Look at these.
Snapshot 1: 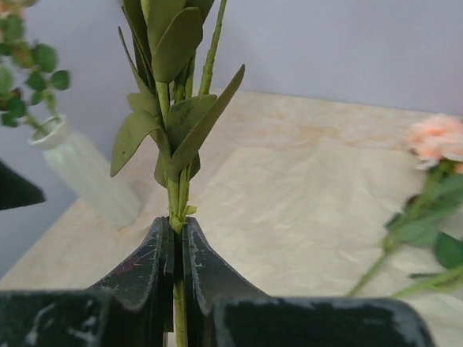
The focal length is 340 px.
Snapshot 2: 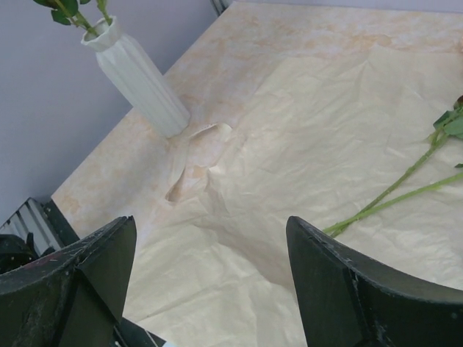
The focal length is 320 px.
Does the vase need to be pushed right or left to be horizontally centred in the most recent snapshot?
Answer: Right
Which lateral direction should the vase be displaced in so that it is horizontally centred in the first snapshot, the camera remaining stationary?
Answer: Right
